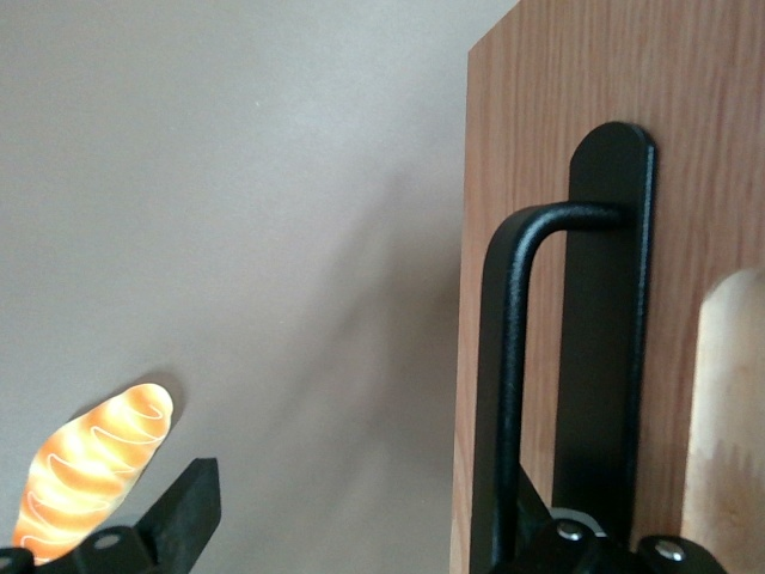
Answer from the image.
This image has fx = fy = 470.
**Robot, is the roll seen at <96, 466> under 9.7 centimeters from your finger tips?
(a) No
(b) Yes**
a

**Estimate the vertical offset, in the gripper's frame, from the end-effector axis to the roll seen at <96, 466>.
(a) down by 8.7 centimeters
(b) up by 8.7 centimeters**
a

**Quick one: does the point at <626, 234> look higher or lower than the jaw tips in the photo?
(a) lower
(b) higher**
b

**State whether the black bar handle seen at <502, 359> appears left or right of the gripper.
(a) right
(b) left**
a

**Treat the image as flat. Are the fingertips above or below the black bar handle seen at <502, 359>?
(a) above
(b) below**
b

